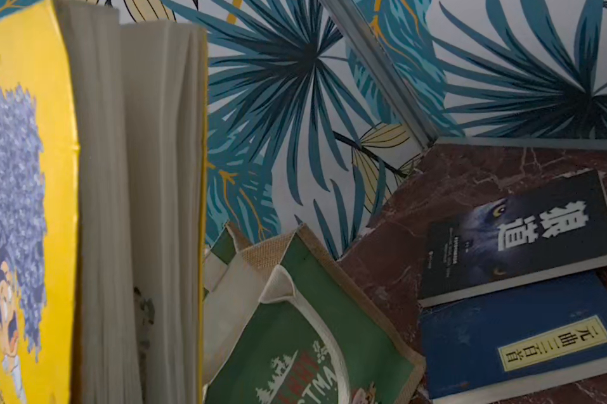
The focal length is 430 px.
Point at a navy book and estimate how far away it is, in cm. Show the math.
Location: (522, 340)
Edges: (515, 288), (542, 388)
Size in the image = √((542 − 515)² + (388 − 288)²) = 104 px
Physical size ≈ 10.7 cm
Depth = focal length × physical size ÷ size in the image = 430 × 10.7 ÷ 104 = 44.2 cm
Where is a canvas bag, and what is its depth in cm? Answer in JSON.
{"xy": [311, 366], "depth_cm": 43.7}
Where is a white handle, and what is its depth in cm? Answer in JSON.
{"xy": [281, 287], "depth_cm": 40.3}
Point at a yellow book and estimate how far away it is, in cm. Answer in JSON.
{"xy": [87, 92], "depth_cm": 10.0}
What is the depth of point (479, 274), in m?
0.513
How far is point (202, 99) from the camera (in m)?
0.118
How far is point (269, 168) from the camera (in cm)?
77.1
